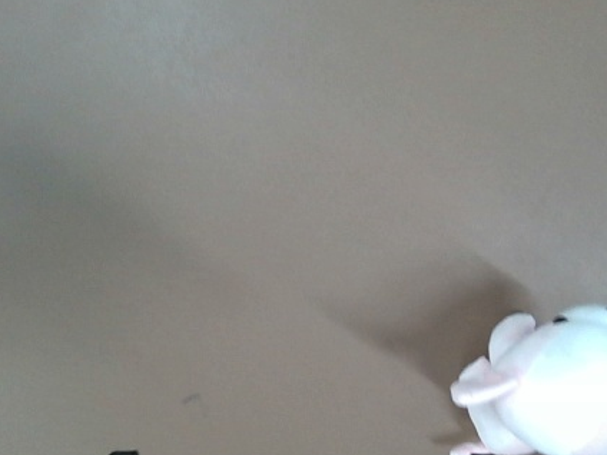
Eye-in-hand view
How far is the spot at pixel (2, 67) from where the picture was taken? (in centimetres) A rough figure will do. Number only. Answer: 55
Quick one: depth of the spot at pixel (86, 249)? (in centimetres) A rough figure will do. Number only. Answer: 54
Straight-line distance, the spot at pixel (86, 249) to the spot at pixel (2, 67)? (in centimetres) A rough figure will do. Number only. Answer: 18
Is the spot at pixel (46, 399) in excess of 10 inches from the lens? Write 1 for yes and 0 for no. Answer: 1
